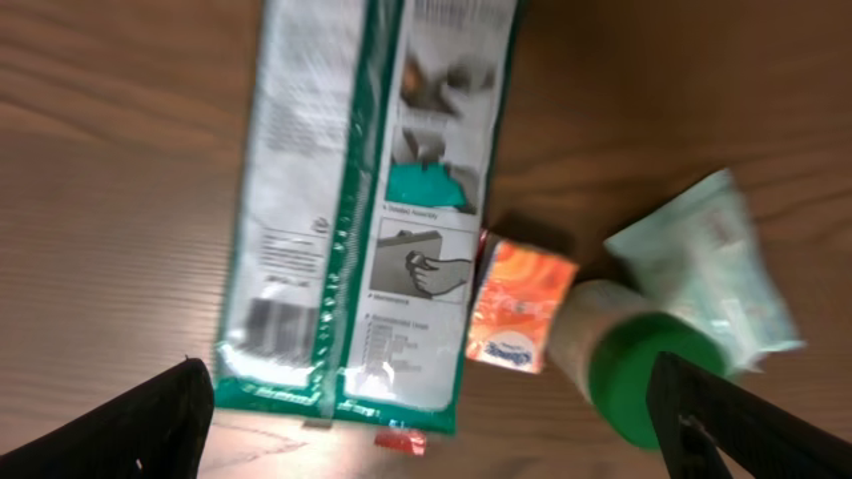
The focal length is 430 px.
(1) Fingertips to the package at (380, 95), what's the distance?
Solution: About 17.2 cm straight-line.
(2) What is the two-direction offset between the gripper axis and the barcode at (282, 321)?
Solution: The in-plane displacement from the gripper axis to the barcode at (282, 321) amounts to 7.5 cm to the left and 6.6 cm down.
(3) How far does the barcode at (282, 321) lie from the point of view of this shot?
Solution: Maybe 23.1 cm.
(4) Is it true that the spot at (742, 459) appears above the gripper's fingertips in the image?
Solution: No.
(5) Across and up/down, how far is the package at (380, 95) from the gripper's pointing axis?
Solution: The gripper should go 2.3 cm to the left and 4.5 cm up.
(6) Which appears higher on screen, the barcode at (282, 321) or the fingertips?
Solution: The barcode at (282, 321) is higher in the shot.
